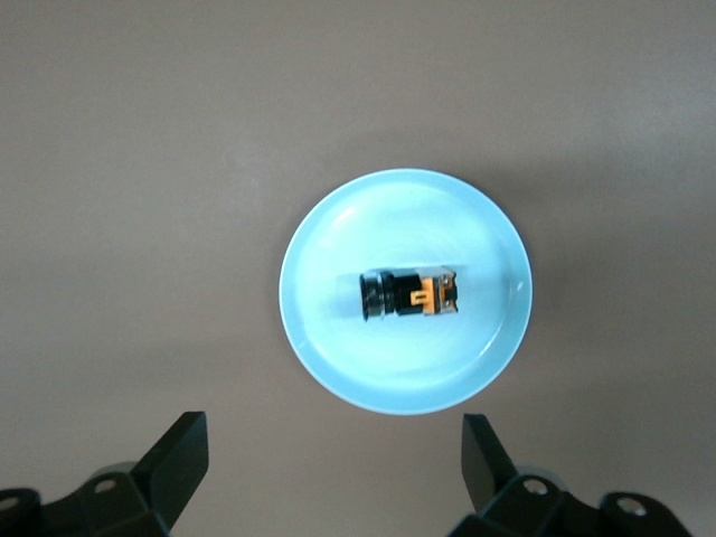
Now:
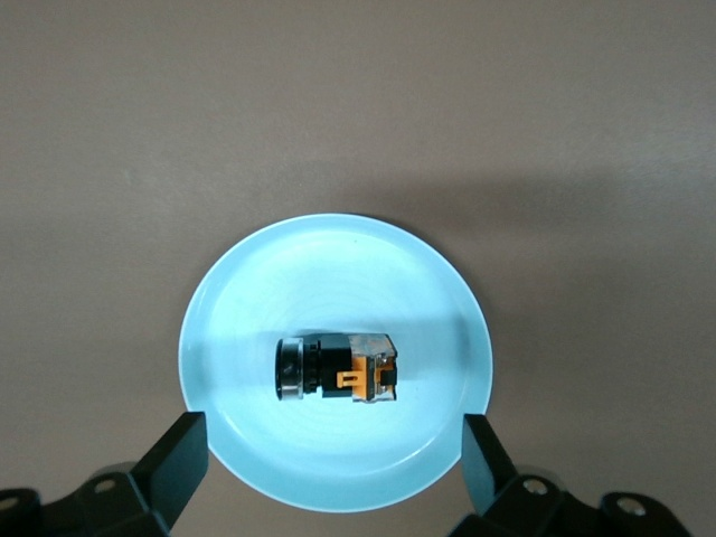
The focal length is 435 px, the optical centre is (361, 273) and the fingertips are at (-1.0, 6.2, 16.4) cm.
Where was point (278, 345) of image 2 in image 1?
[360, 278]
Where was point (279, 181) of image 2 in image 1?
[345, 151]
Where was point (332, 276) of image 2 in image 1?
[396, 222]
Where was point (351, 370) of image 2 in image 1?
[421, 290]
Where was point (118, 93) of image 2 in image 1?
[211, 93]
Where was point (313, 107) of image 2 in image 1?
[368, 89]
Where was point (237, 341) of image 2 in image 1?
[323, 283]
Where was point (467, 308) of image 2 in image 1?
[507, 237]
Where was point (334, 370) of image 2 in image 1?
[408, 290]
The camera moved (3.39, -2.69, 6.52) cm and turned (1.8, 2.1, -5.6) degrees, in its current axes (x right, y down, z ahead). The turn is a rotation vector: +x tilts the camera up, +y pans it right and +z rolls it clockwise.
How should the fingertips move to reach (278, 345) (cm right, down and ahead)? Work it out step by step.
Same point in image 1: (360, 278)
Lens distortion: small
Corrected for the turn = (360, 278) rotated by (-1.8, -2.1, 5.6) degrees = (343, 291)
Disparity in x = 343 - 278 = 65 px
Pixels from centre = 343 - 361 = -18 px
Depth = (focal length * move right - pixels from centre * move ahead) / disparity = (435 * 3.39 - (-18) * 6.52) / 65 = (1474.65 - (-117.36)) / 65 = 1592.01 / 65 = 24.5 cm
Right of the camera = (x - centre x) * depth / focal length = (278 - 361) * 24.5 / 435 = -4.7 cm
Down from the camera = (y - centre y) * depth / focal length = (345 - 273) * 24.5 / 435 = 4.1 cm
From the fingertips = (right, down, depth) - fingertips = (-4.7, 4.1, 24.5) - (-1.0, 6.2, 16.4) = (-3.7, -2.1, 8.1) cm
Between the fingers? no
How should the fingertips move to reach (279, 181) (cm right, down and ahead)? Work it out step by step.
Same point in image 1: (345, 151)
Lens distortion: small
Corrected for the turn = (345, 151) rotated by (-1.8, -2.1, 5.6) degrees = (340, 164)
Disparity in x = 340 - 279 = 61 px
Pixels from centre = 340 - 361 = -21 px
Depth = (focal length * move right - pixels from centre * move ahead) / disparity = (435 * 3.39 - (-21) * 6.52) / 61 = (1474.65 - (-136.92)) / 61 = 1611.57 / 61 = 26.4 cm
Right of the camera = (x - centre x) * depth / focal length = (279 - 361) * 26.4 / 435 = -5.0 cm
Down from the camera = (y - centre y) * depth / focal length = (181 - 273) * 26.4 / 435 = -5.6 cm
From the fingertips = (right, down, depth) - fingertips = (-5.0, -5.6, 26.4) - (-1.0, 6.2, 16.4) = (-4.0, -11.8, 10.0) cm
Between the fingers? no
